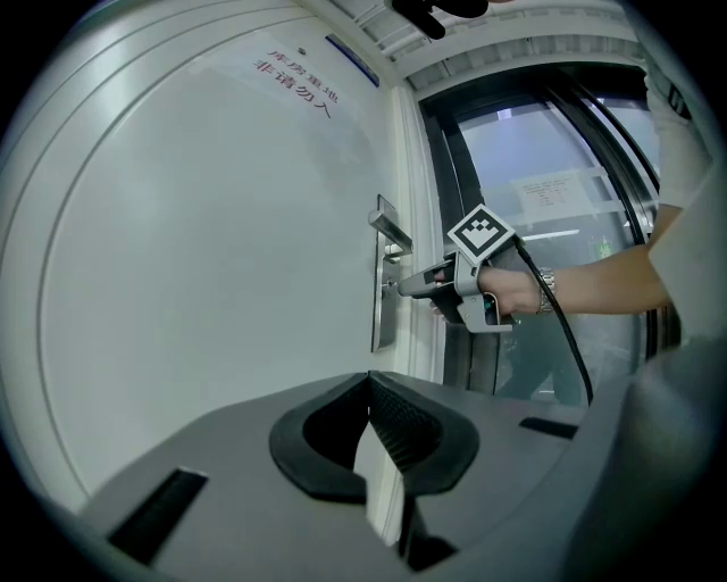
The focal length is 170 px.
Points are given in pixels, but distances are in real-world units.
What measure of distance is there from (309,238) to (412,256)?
9.80 inches

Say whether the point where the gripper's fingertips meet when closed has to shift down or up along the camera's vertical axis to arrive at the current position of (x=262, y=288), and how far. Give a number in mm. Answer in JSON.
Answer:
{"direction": "up", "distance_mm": 55}

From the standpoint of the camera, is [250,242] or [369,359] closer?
[250,242]

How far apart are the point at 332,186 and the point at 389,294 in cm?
22.0

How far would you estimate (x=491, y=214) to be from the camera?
0.178m

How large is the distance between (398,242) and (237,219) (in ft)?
0.760

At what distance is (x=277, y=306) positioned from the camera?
183 mm

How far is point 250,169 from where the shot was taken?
0.155 m

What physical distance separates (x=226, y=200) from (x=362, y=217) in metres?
0.224

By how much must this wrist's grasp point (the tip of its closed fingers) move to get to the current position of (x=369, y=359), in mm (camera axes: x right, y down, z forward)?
(2, 73, 183)

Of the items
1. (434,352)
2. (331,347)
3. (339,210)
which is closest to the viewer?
(331,347)

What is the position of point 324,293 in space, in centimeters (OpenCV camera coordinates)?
(-5.5, 0.6, 23.4)

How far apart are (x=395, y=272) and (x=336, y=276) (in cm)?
14.7

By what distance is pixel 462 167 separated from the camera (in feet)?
2.286

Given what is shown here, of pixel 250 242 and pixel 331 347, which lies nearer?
pixel 250 242

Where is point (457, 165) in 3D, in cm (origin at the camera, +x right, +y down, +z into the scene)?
(48.8, -65.0, 71.6)

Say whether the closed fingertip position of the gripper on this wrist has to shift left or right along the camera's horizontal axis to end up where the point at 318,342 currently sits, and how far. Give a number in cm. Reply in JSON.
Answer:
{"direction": "left", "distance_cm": 6.9}

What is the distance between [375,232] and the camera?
33.3 centimetres

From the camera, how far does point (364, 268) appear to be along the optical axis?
0.301 meters

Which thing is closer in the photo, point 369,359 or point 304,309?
point 304,309

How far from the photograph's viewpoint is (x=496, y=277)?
18.9cm

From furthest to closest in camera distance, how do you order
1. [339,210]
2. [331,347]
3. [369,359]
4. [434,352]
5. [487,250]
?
[434,352], [369,359], [339,210], [331,347], [487,250]

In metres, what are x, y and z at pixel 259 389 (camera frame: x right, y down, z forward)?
(-0.112, 0.107, 0.152)

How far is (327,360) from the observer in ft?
0.748

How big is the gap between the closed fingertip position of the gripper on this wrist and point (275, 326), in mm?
128

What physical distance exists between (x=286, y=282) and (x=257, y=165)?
0.493 ft

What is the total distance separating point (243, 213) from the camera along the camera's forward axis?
0.154 m
